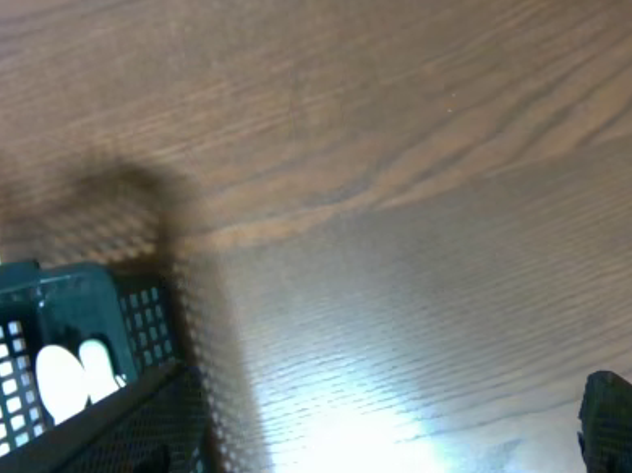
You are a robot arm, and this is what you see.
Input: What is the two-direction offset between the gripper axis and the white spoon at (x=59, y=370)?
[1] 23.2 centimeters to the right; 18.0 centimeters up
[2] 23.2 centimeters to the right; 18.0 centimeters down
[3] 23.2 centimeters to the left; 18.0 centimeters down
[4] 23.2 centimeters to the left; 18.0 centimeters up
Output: [3] 23.2 centimeters to the left; 18.0 centimeters down
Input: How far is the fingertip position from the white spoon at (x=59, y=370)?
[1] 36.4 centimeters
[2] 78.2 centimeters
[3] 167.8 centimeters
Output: [1] 36.4 centimeters
